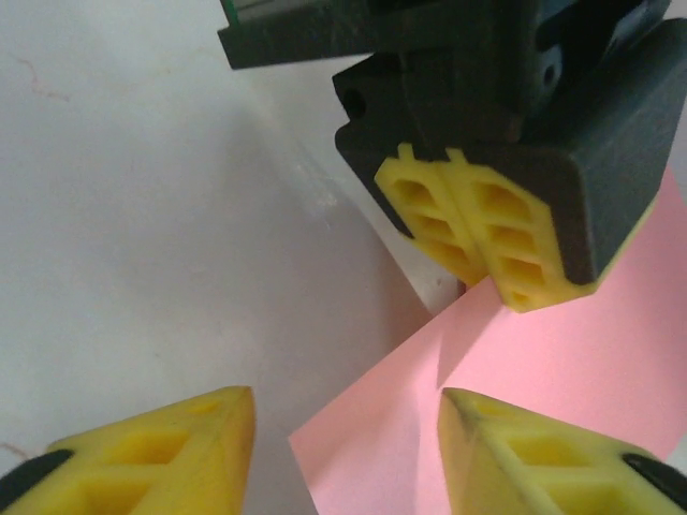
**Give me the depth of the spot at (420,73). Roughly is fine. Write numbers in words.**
six centimetres

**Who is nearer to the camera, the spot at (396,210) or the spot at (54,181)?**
the spot at (396,210)

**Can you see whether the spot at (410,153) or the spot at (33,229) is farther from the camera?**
the spot at (33,229)

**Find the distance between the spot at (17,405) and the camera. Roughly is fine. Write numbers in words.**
ten centimetres

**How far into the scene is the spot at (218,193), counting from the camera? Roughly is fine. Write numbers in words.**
fourteen centimetres

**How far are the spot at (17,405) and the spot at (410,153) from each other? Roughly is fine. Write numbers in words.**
eleven centimetres

